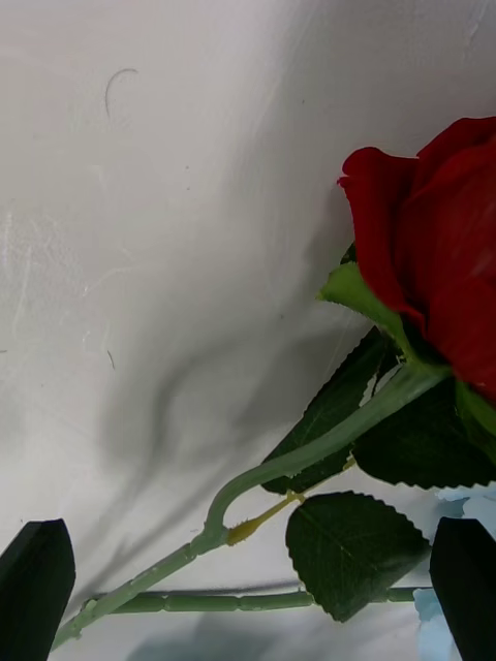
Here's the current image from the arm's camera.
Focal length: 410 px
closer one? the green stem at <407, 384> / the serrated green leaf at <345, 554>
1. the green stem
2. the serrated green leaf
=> 1
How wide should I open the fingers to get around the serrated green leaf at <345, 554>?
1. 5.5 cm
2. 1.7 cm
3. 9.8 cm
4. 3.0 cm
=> 4
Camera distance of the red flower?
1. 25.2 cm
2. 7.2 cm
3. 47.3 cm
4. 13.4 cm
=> 2
